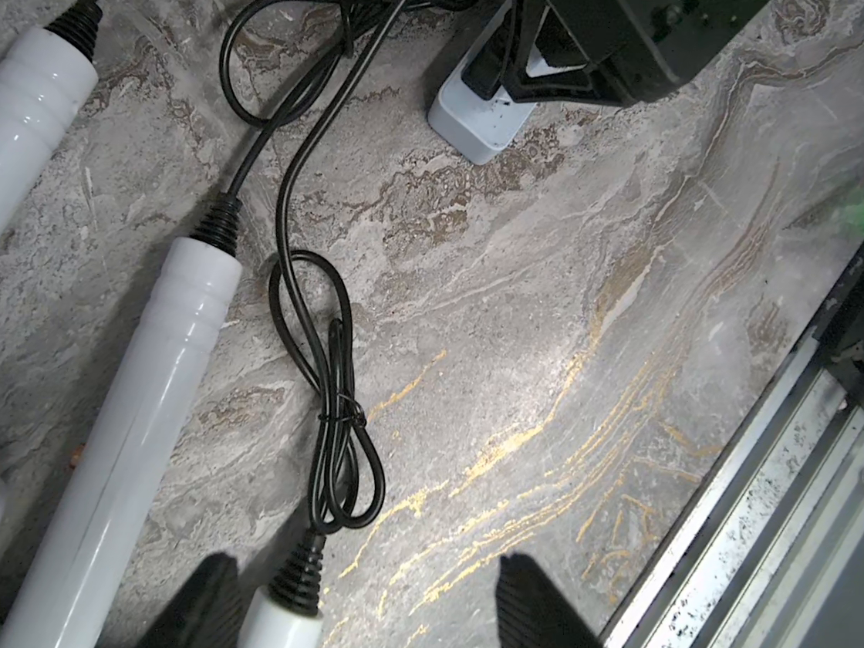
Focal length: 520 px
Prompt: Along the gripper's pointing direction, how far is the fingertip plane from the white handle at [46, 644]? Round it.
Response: 5 cm forward.

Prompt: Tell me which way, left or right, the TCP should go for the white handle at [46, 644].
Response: For the white handle at [46, 644], it's left.

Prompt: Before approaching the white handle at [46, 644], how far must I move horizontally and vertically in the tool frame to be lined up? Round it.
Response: The gripper should go 12 cm left and 11 cm down.

